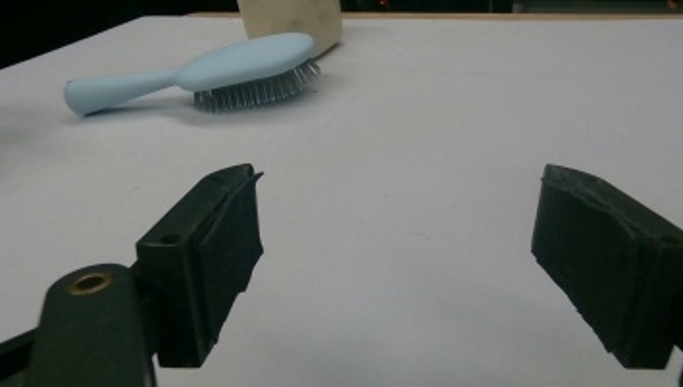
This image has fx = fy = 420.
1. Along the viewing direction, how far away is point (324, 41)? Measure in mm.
411
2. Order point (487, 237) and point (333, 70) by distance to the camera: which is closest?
point (487, 237)
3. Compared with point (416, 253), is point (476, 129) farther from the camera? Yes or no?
Yes
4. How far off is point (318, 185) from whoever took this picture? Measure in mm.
243
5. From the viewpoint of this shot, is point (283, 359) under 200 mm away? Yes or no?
Yes
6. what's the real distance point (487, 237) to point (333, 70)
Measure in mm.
253
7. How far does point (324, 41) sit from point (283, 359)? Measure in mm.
330
